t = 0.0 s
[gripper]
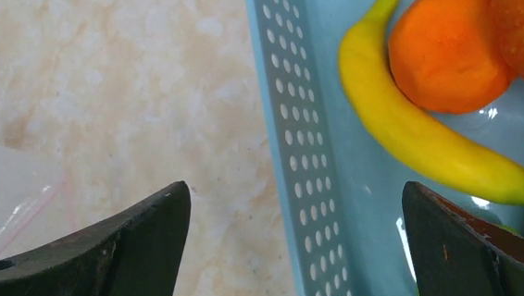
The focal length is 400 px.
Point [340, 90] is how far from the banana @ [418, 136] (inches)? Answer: 3.0 inches.
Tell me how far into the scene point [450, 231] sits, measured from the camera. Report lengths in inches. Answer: 3.9 inches.
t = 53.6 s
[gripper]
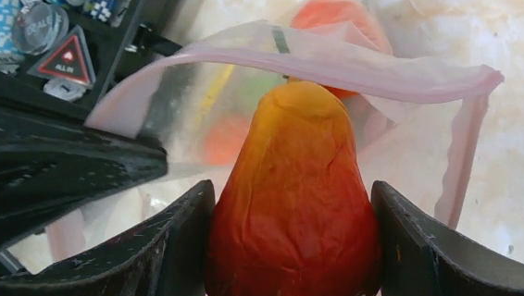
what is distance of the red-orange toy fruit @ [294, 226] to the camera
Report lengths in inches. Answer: 4.3 inches.
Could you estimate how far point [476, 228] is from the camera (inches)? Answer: 12.3 inches.
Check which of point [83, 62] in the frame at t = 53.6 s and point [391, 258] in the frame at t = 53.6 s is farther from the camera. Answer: Point [83, 62] in the frame at t = 53.6 s.
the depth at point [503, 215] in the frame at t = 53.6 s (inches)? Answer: 12.0 inches.
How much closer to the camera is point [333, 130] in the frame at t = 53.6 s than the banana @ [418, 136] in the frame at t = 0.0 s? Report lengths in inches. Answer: 4.0 inches.
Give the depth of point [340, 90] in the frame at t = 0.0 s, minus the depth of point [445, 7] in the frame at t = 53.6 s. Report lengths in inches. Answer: -2.4 inches.
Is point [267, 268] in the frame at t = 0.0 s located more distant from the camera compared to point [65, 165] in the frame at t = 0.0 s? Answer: No.
